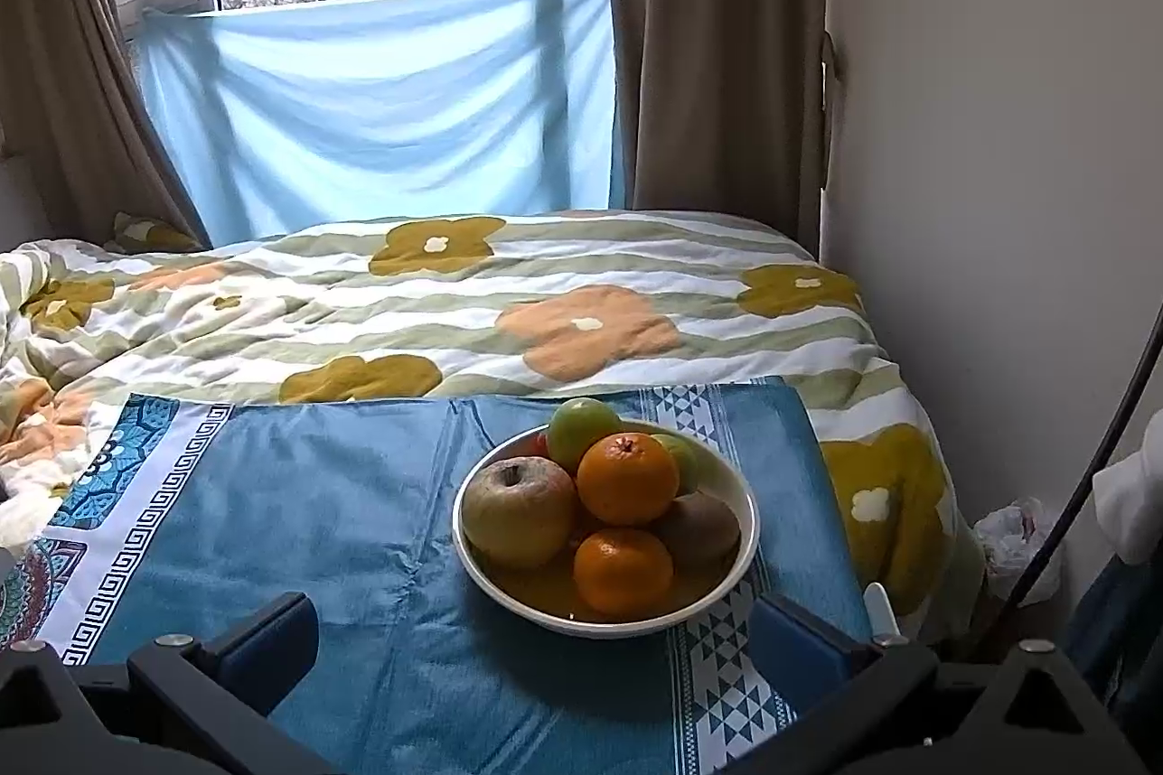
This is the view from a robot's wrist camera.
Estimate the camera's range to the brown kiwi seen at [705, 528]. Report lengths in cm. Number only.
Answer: 40.7
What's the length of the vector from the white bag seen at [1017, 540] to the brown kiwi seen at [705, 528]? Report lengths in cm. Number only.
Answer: 66.6
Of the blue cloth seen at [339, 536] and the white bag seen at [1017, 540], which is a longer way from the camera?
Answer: white bag
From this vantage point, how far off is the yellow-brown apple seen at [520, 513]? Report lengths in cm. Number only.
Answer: 40.4
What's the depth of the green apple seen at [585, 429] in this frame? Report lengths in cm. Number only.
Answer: 44.4
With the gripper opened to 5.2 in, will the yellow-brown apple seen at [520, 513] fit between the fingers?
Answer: Yes.
